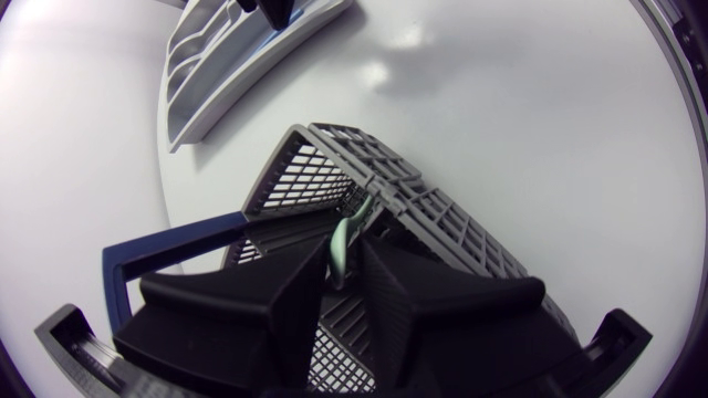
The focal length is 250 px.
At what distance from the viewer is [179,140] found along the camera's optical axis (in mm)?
325

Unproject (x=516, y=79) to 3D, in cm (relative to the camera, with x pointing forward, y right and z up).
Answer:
(15.9, 14.2, 8.4)

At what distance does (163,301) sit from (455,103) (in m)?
0.218

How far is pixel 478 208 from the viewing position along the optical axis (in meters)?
0.182

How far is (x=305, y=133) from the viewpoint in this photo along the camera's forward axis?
120 millimetres

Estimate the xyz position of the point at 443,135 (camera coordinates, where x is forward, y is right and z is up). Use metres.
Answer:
(0.195, 0.083, 0.037)

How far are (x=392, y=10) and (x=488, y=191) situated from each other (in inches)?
7.72

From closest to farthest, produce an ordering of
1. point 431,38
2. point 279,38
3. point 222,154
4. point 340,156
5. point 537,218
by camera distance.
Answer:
point 340,156
point 537,218
point 431,38
point 279,38
point 222,154

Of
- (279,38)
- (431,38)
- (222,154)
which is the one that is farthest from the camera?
(222,154)

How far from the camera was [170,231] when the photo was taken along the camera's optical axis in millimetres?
92

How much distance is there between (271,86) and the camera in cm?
29.2

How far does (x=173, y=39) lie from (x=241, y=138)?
336mm

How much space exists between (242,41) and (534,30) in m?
0.349

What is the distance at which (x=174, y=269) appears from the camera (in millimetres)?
453

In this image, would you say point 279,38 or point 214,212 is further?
point 214,212

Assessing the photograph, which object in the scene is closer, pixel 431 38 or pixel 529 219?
pixel 529 219

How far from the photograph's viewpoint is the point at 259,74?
0.282 m

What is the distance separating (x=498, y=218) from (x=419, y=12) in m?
0.201

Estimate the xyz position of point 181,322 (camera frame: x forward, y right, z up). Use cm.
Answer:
(3.5, -3.1, -2.8)

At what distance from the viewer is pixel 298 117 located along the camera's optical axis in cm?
27.0

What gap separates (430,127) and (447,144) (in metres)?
0.020

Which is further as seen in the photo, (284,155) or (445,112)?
(445,112)

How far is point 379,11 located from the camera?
0.215m
